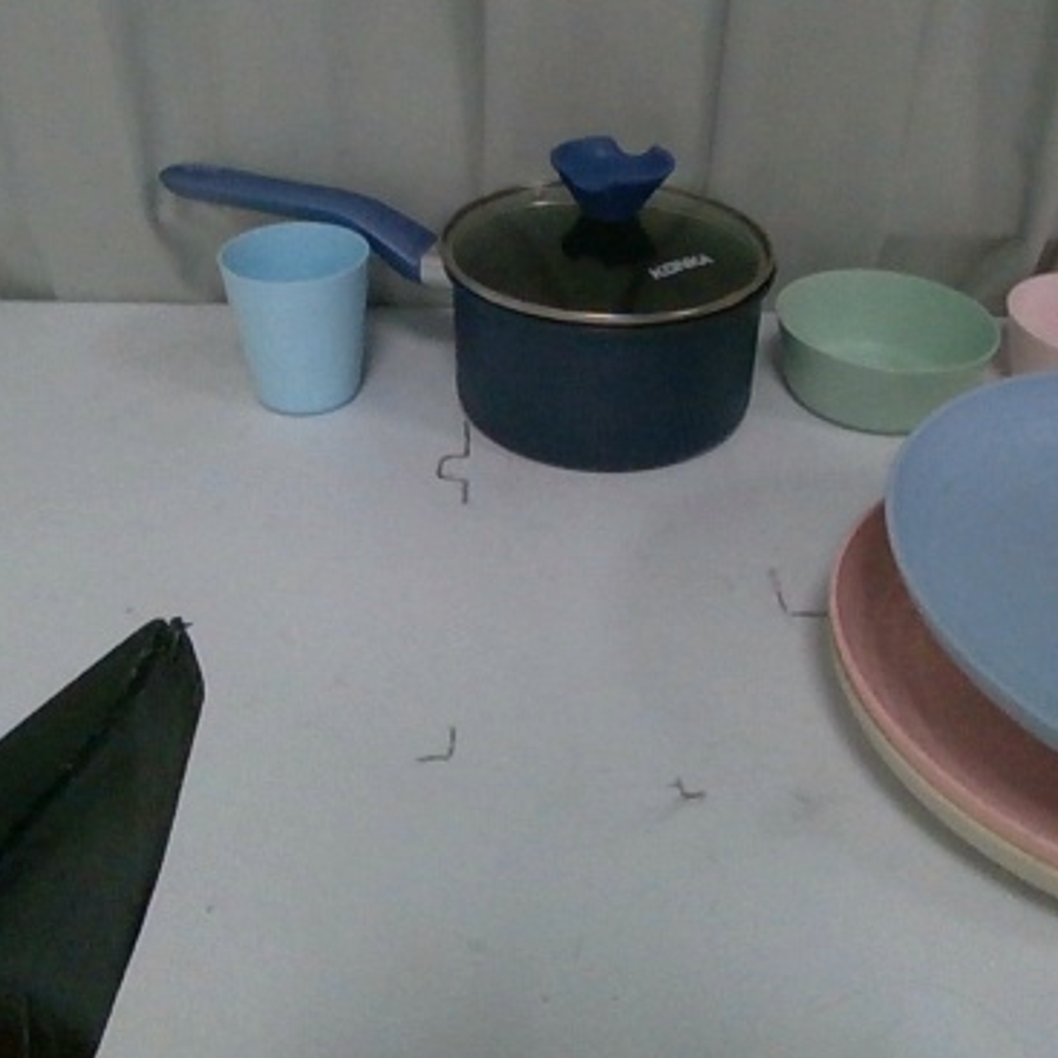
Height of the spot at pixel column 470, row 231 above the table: 9.5 cm
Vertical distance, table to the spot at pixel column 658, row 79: 15.6 cm
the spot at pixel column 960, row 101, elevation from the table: 14.0 cm
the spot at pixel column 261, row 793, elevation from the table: 0.0 cm
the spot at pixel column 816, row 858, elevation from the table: 0.0 cm
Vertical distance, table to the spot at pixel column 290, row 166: 10.7 cm
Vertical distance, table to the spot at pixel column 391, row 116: 13.5 cm
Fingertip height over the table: 25.6 cm
